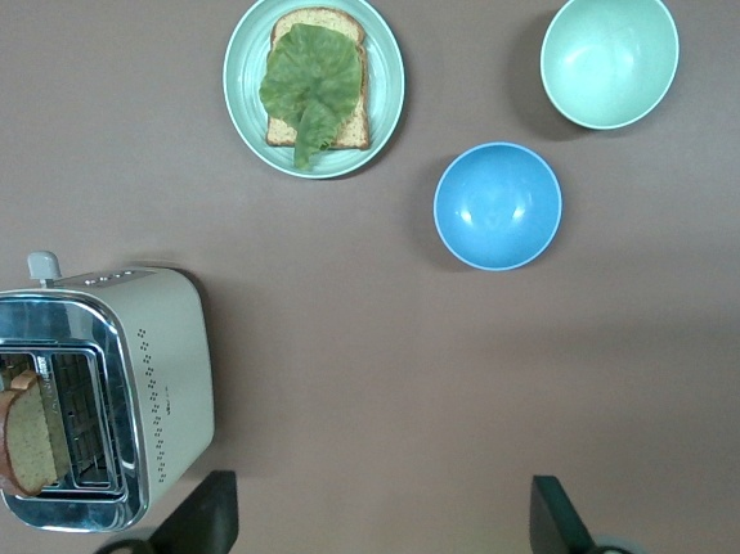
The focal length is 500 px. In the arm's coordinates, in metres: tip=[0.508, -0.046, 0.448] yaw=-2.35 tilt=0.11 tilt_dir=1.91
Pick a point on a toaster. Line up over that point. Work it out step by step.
Toaster: at (116, 346)
Going straight down, the gripper lands at: (426, 293)
Offset right in the picture: about -0.280 m
Offset up in the picture: about -0.018 m
Picture right, in the arm's axes = (cos(yaw), sin(yaw)) = (cos(-2.35), sin(-2.35)) = (-0.703, -0.711)
Picture up, in the arm's axes = (-sin(yaw), cos(yaw)) = (0.711, -0.703)
Move = offset right * picture right + offset up * picture up = -0.280 * (-0.703, -0.711) + (-0.018) * (0.711, -0.703) = (0.184, 0.212) m
New position = tip + move = (0.508, -0.046) + (0.184, 0.212) = (0.692, 0.166) m
Distance to move = sqrt(0.184^2 + 0.212^2) = 0.281 m
Lined up before moving (within 0.02 m)? 0.281 >= 0.02, so no
